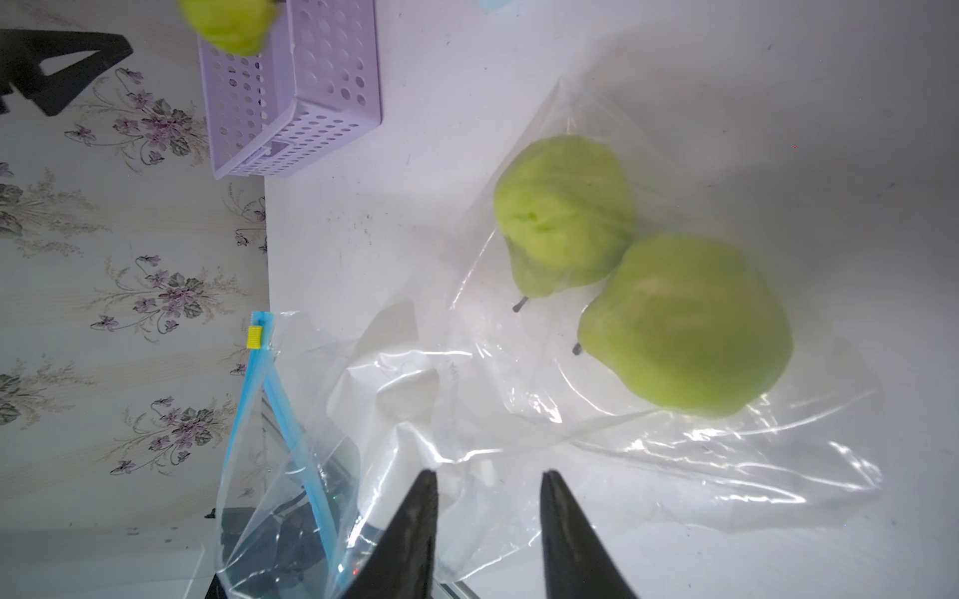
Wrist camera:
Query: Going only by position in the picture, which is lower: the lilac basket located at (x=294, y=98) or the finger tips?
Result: the finger tips
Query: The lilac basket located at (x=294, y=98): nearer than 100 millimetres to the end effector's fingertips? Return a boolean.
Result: false
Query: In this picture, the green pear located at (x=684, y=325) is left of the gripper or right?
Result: right
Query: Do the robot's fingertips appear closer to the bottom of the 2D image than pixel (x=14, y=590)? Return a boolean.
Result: false
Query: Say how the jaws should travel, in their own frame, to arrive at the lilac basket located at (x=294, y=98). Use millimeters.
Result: left: 146 millimetres / up: 101 millimetres / forward: 231 millimetres
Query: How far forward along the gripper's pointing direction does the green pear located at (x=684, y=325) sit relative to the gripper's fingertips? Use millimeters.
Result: 45 millimetres
